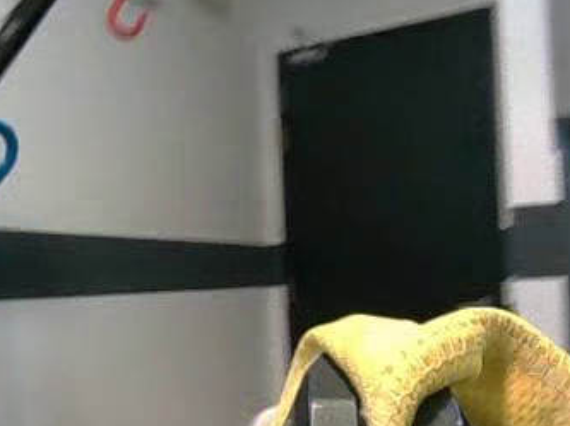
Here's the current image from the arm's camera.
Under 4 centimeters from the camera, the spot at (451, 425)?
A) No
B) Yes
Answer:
A
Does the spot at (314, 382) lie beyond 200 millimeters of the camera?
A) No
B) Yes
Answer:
A
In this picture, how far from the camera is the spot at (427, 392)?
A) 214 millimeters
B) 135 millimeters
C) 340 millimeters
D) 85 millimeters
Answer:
D
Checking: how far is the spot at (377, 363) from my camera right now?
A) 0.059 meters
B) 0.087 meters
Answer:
B
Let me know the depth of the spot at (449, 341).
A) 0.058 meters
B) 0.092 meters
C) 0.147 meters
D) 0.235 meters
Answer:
B
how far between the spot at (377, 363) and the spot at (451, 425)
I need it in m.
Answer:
0.012 meters
